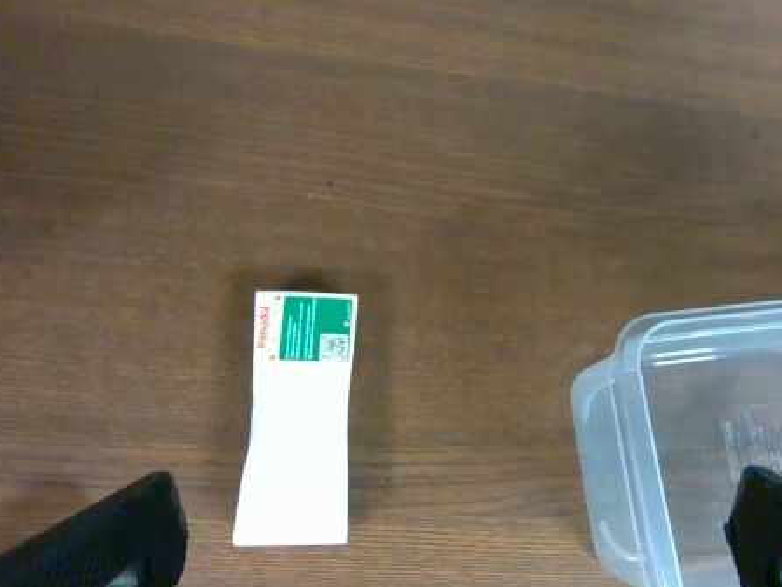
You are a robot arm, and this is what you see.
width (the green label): 1.3 in
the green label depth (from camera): 11.2 in
